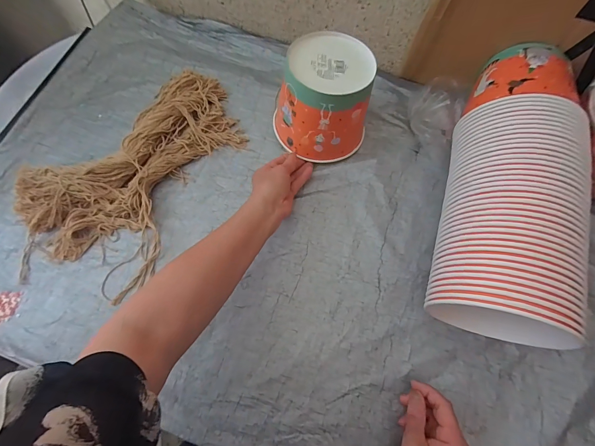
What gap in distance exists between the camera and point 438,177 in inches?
20.75

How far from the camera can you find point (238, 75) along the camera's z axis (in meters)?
0.605

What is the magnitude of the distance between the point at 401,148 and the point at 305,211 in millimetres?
212

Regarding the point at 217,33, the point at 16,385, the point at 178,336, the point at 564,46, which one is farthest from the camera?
the point at 217,33

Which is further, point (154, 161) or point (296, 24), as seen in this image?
point (296, 24)

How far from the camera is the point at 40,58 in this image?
0.605 meters

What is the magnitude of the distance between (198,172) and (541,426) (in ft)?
2.050

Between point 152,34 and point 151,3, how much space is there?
11.0cm

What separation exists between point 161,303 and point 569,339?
43.9cm

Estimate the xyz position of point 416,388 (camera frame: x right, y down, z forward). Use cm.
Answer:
(15.8, 22.0, 40.3)

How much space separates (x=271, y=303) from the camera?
46.1 centimetres

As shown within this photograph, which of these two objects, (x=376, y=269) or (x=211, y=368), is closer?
(x=211, y=368)

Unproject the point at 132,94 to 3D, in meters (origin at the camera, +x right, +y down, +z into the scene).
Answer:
(-0.323, -0.252, 0.595)

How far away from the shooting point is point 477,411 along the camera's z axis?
416mm

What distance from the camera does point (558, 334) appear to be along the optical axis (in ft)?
1.108

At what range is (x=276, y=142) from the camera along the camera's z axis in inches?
21.93

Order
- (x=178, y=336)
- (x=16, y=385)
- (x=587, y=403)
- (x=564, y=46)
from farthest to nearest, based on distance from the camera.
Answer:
(x=564, y=46)
(x=587, y=403)
(x=178, y=336)
(x=16, y=385)

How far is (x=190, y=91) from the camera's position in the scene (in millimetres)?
553

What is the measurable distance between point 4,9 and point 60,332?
1.316m

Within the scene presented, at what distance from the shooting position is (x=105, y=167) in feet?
1.609

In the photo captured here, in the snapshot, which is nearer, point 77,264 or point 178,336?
point 178,336

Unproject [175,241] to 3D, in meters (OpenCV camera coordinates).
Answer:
(-0.197, 0.030, 0.492)

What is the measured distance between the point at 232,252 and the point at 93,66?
0.522 m
